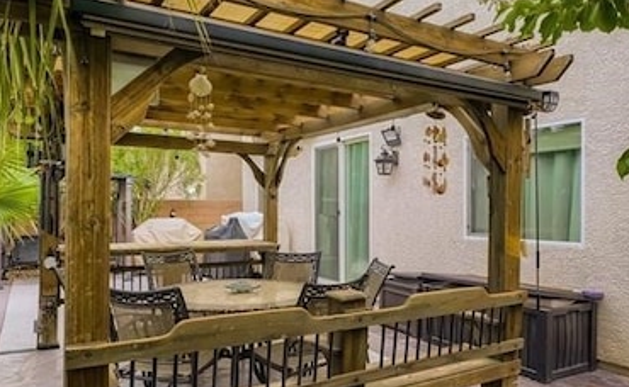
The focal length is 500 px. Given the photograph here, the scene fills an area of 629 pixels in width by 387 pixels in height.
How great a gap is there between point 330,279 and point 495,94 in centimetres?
631

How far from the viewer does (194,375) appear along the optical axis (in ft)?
8.70

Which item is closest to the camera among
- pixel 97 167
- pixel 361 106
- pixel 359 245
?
pixel 97 167

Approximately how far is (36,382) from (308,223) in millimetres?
5877

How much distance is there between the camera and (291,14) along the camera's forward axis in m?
2.72

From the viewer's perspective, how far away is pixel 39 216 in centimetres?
613

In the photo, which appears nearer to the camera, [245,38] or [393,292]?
[245,38]

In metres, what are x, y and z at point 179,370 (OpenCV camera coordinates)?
(-0.97, 1.29, 3.72)

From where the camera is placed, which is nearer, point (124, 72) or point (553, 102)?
point (124, 72)

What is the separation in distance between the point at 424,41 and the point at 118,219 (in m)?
9.97

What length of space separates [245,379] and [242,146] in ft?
11.1

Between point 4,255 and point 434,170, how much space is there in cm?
920

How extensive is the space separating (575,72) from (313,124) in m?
3.01

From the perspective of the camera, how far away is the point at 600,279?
16.2 ft

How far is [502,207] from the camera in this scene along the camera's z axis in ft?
12.1

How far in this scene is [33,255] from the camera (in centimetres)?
1170

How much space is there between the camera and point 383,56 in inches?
127

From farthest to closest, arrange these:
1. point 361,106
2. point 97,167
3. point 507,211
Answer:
point 361,106 > point 507,211 > point 97,167

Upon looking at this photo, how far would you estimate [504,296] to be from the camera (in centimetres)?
356

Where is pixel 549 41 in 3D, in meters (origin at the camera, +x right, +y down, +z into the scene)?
(1.01, -0.65, 2.07)

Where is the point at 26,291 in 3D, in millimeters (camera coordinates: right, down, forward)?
(-5068, 1733, 9255)

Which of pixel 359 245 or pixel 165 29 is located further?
pixel 359 245

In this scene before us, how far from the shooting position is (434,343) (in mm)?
5826
